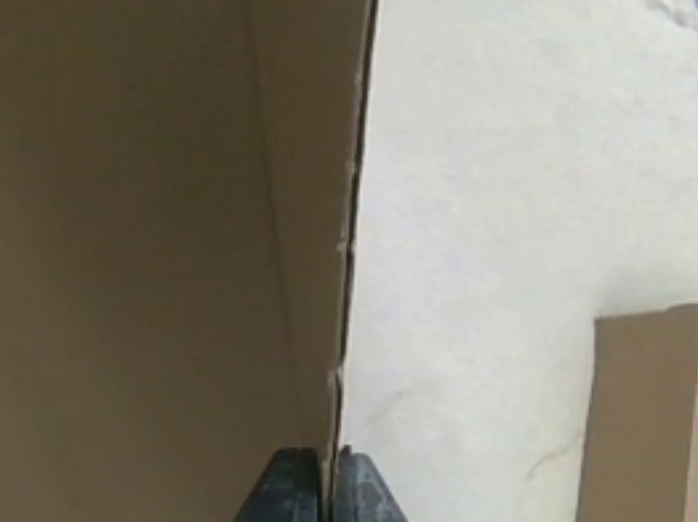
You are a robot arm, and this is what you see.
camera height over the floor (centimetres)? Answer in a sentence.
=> The camera is 38.5 centimeters above the floor.
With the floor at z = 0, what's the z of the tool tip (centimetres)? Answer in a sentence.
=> The tool tip's height over the floor is 24.8 centimeters.
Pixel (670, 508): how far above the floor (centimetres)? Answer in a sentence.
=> Measured up from the floor, pixel (670, 508) is at 5.4 centimeters.
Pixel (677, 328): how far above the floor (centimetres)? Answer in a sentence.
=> Relative to the floor, the height of pixel (677, 328) is 4.8 centimeters.
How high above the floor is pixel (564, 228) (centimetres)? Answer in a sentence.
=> Measured up from the floor, pixel (564, 228) is at 0.0 centimeters.
